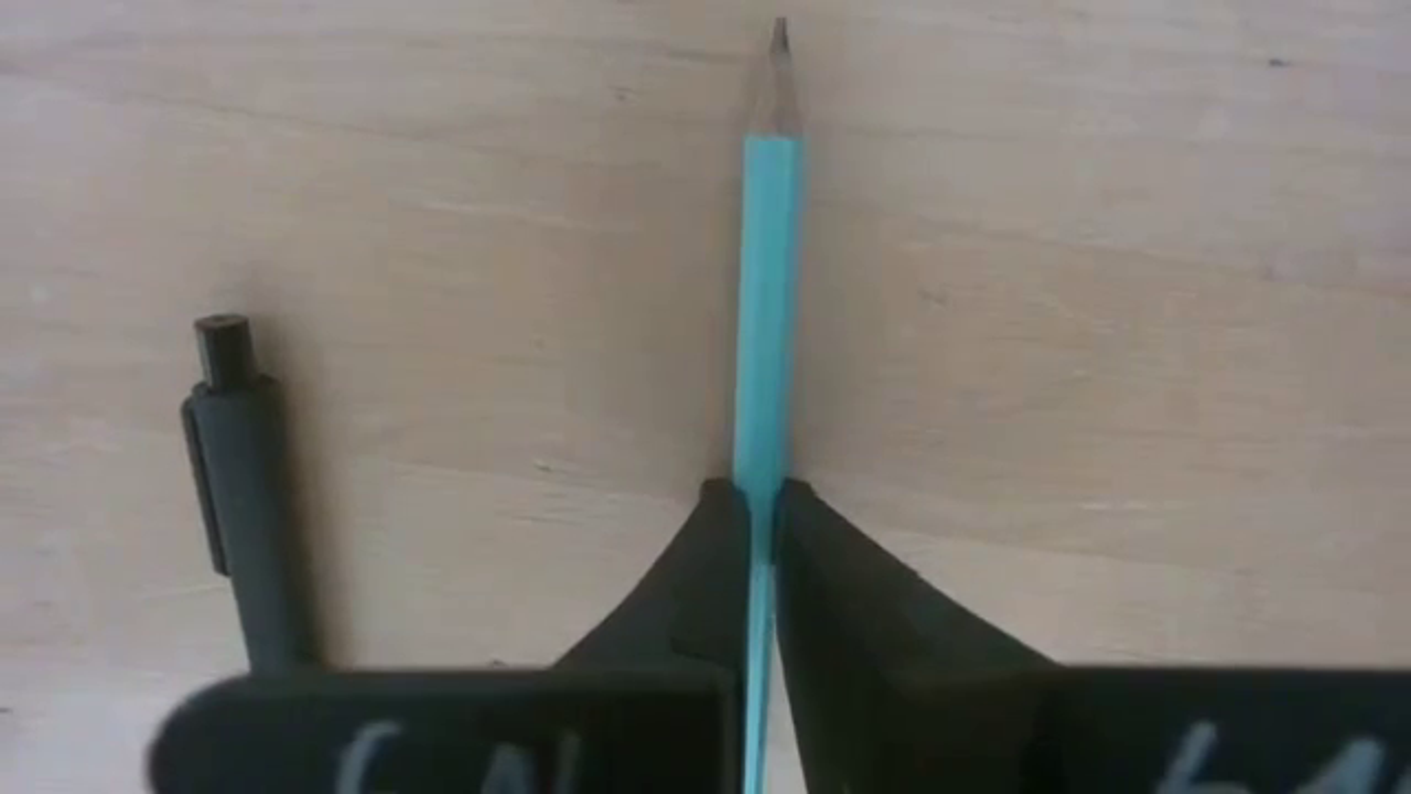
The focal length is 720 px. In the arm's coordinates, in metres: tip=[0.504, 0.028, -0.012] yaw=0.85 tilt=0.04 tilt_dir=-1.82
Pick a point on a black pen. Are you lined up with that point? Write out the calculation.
Black pen: pixel (232, 411)
Going straight down, the gripper lands at: (772, 518)
Offset right in the image ≈ -0.074 m
Offset up in the image ≈ 0.020 m
Image right, in the arm's axes = (cos(yaw), sin(yaw)) = (cos(0.85), sin(0.85)) = (0.660, 0.751)
Image up, in the arm's axes = (-sin(yaw), cos(yaw)) = (-0.751, 0.660)
Move = offset right * image right + offset up * image up = -0.074 * (0.660, 0.751) + 0.020 * (-0.751, 0.660) = (-0.064, -0.042) m
Target = tip + move = (0.504, 0.028) + (-0.064, -0.042) = (0.440, -0.014) m
Distance to move = sqrt((-0.064)^2 + (-0.042)^2) = 0.077 m
Lined up (within 0.02 m)? 0.077 >= 0.02, so no
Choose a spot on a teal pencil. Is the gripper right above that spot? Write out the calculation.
Teal pencil: pixel (772, 201)
Going straight down, the gripper lands at: (772, 518)
Offset right in the image ≈ -0.002 m
Offset up in the image ≈ 0.048 m
Image right, in the arm's axes = (cos(yaw), sin(yaw)) = (cos(0.85), sin(0.85)) = (0.660, 0.751)
Image up, in the arm's axes = (-sin(yaw), cos(yaw)) = (-0.751, 0.660)
Move = offset right * image right + offset up * image up = -0.002 * (0.660, 0.751) + 0.048 * (-0.751, 0.660) = (-0.037, 0.030) m
Target = tip + move = (0.504, 0.028) + (-0.037, 0.030) = (0.467, 0.058) m
Distance to move = sqrt((-0.037)^2 + 0.030^2) = 0.048 m
Lined up (within 0.02 m)? 0.048 >= 0.02, so no
